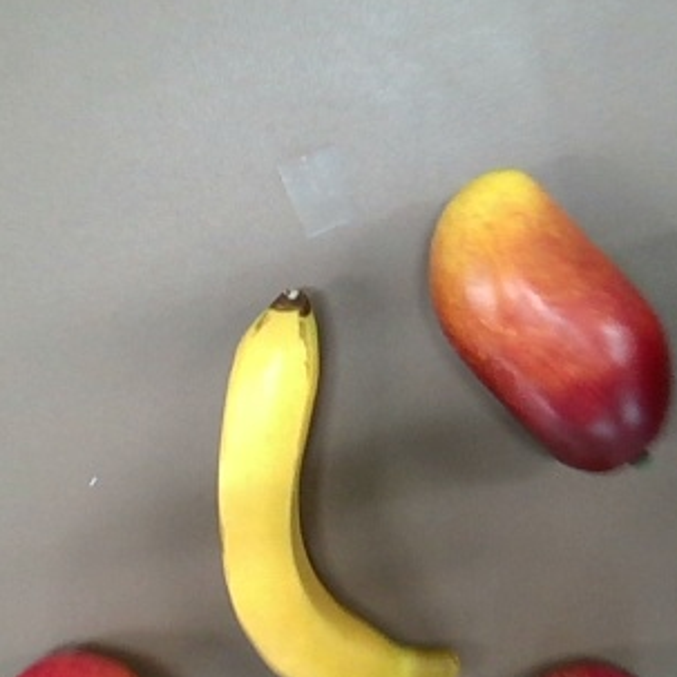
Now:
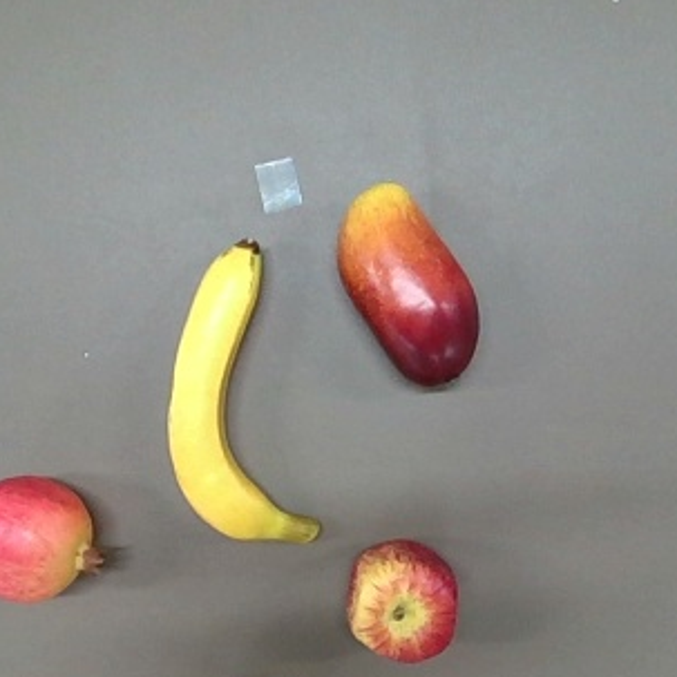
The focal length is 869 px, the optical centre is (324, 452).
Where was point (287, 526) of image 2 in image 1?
[415, 669]
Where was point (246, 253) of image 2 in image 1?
[292, 318]
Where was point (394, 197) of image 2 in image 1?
[514, 199]
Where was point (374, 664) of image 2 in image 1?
out of view
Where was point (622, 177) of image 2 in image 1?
out of view
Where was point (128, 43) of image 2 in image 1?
[45, 10]
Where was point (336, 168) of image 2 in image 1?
[405, 148]
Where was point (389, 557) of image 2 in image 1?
out of view
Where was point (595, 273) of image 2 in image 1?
out of view
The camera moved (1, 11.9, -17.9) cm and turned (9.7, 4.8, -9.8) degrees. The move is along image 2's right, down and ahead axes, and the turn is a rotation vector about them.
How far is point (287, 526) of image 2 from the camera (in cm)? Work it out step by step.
Match in image 1: (415, 669)
Lens distortion: small
Corrected for the turn = (415, 669) rotated by (-9.7, -4.8, 9.8) degrees = (292, 839)
Shift in y = 839 - 526 = 313 px
Pixels from centre = 839 - 452 = 387 px
Depth = (focal length * move down - pixels from centre * move ahead) / shift = (869 * 11.9 - 387 * (-17.9)) / 313 = (10341.1 - (-6927.3)) / 313 = 17268.4 / 313 = 55.2 cm
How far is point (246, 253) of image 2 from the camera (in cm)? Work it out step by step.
Match in image 1: (292, 318)
Lens distortion: small
Corrected for the turn = (292, 318) rotated by (-9.7, -4.8, 9.8) degrees = (230, 456)
Shift in y = 456 - 253 = 203 px
Pixels from centre = 456 - 452 = 4 px
Depth = (focal length * move down - pixels from centre * move ahead) / shift = (869 * 11.9 - 4 * (-17.9)) / 203 = (10341.1 - (-71.6)) / 203 = 10412.7 / 203 = 51.3 cm
